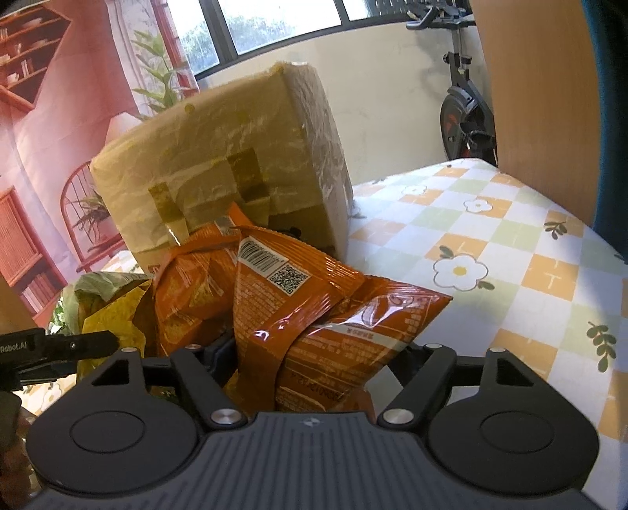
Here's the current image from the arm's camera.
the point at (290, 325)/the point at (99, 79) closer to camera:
The point at (290, 325).
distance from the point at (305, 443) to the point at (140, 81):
1.498 m.
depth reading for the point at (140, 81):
0.994 m.
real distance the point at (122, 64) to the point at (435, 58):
1.609 m.
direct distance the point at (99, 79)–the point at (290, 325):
1.390 m.
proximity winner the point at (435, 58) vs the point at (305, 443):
The point at (305, 443).
